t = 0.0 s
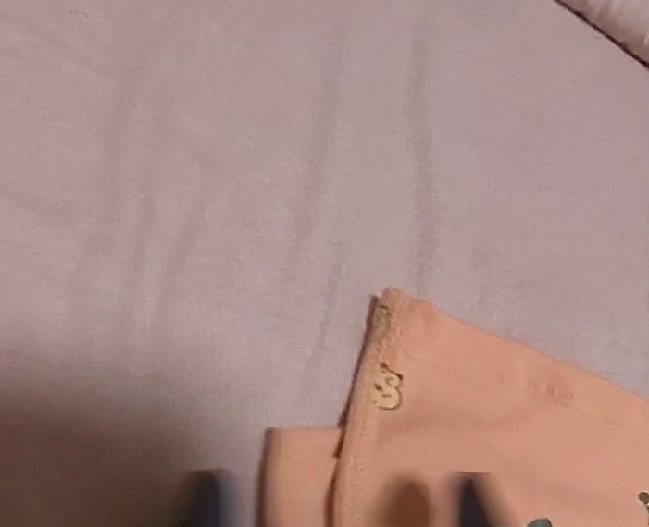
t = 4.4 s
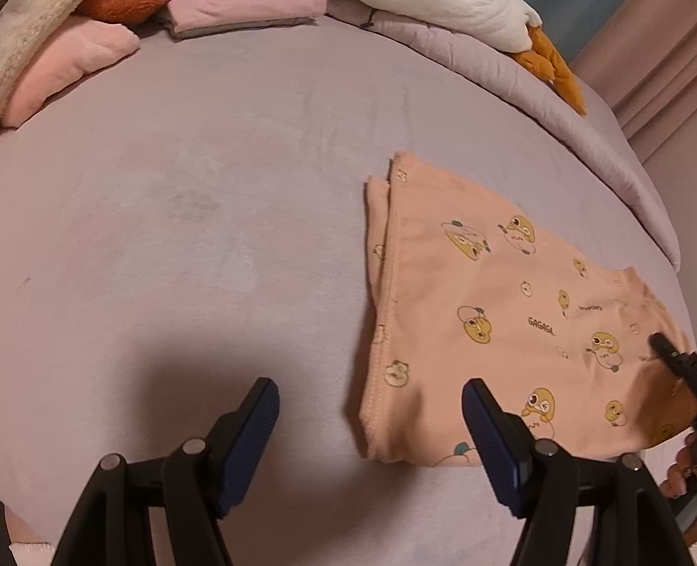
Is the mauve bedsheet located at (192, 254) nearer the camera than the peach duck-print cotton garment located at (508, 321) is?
Yes

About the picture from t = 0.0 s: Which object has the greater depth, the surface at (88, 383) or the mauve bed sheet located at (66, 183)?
The mauve bed sheet located at (66, 183)

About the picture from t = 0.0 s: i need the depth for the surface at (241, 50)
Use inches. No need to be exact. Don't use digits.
Eight inches

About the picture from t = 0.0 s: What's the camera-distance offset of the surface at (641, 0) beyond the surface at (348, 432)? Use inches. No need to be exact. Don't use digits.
Ten inches

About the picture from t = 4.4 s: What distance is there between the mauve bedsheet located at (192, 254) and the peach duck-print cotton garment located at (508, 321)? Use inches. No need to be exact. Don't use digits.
Eight inches

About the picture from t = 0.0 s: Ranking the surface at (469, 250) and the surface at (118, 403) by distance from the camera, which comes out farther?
The surface at (469, 250)

